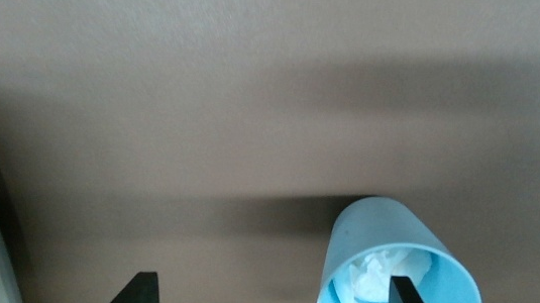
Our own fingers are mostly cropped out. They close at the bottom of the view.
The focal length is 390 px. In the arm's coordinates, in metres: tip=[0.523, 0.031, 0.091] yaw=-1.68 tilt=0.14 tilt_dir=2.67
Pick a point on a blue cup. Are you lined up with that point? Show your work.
Blue cup: pixel (374, 224)
Going straight down, the gripper lands at: (290, 212)
Error right in the image: about 0.048 m
Error up in the image: about 0.013 m (measured parallel to the ground, though from here the point appears below the landing spot)
Image right, in the arm's axes = (cos(yaw), sin(yaw)) = (cos(-1.68), sin(-1.68)) = (-0.109, -0.994)
Image up, in the arm's axes = (-sin(yaw), cos(yaw)) = (0.994, -0.109)
Move = error right * image right + error up * image up = 0.048 * (-0.109, -0.994) + 0.013 * (0.994, -0.109) = (0.008, -0.049) m
Target = tip + move = (0.523, 0.031) + (0.008, -0.049) = (0.531, -0.018) m
Length of the move = sqrt(0.008^2 + (-0.049)^2) = 0.050 m
Lined up (within 0.02 m)? 0.050 >= 0.02, so no
